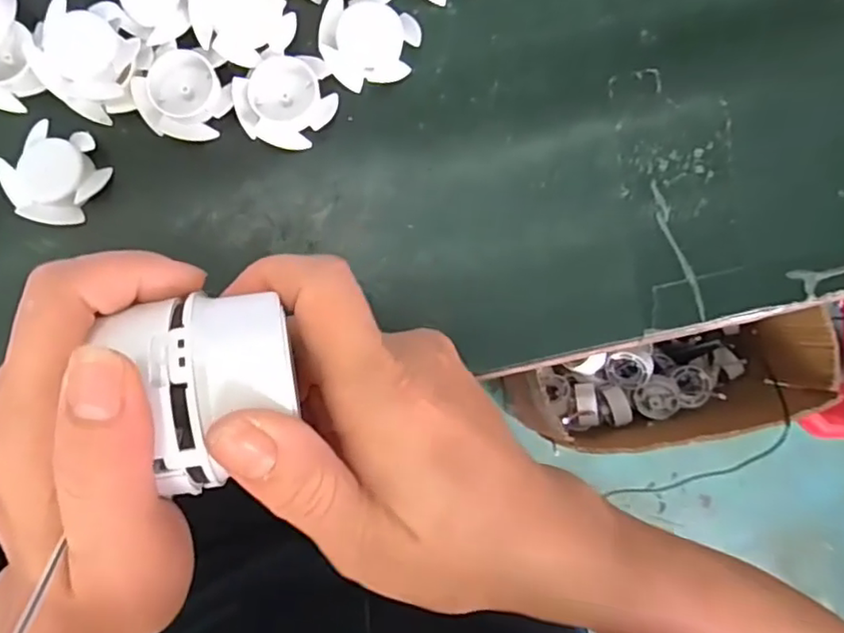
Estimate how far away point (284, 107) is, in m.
0.247
